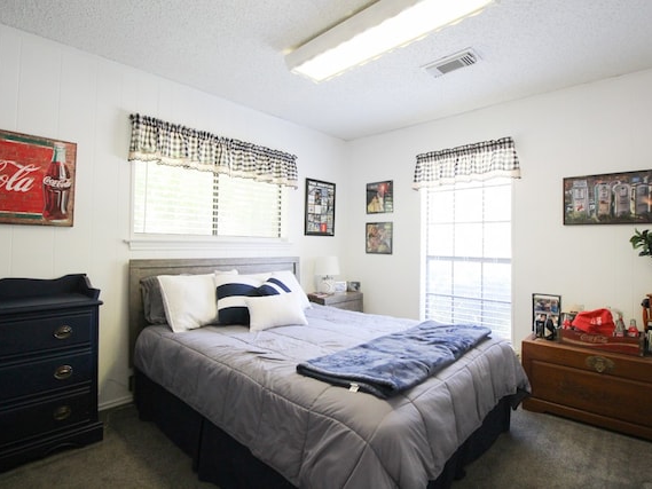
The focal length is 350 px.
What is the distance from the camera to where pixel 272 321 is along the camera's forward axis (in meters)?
2.58

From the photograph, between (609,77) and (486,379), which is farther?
(609,77)

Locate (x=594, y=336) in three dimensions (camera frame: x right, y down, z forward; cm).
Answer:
(197, 67, 260)

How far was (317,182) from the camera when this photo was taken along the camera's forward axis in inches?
169

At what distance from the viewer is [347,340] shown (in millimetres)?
2279

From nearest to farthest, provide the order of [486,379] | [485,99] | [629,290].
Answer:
[486,379] → [629,290] → [485,99]

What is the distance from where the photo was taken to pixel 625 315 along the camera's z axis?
280cm

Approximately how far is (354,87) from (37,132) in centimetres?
238

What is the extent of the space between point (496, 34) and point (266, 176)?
7.50ft

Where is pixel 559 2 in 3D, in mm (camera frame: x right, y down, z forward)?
(1310, -1356, 1988)

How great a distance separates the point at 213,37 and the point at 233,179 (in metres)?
1.33

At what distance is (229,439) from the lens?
5.85 feet

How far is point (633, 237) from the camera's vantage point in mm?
2604

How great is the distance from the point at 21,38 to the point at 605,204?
440cm

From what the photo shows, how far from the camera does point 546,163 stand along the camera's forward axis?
3.15 m

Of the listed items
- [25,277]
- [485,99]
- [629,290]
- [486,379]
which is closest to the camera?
[486,379]

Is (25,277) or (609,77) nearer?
(25,277)

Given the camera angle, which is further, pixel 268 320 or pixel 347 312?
pixel 347 312

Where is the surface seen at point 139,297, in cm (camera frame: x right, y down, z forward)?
(-146, 41, 277)

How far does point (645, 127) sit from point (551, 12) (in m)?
1.39

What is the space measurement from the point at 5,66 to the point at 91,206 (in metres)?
0.98

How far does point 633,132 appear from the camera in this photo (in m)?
2.76

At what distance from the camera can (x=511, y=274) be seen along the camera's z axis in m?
3.35
